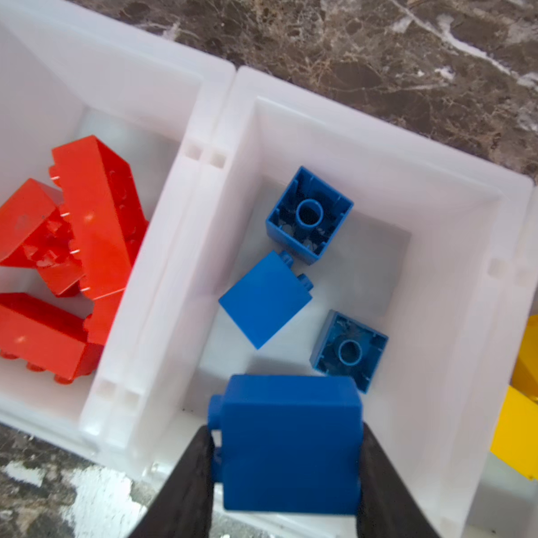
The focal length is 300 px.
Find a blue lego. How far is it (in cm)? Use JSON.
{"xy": [287, 421], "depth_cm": 8.0}
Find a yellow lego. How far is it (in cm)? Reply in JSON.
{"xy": [531, 443], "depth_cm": 15.1}
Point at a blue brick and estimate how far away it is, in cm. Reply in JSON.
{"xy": [349, 346], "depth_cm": 16.8}
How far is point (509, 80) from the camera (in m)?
0.20
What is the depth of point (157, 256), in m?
0.11
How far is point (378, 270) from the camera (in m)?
0.19
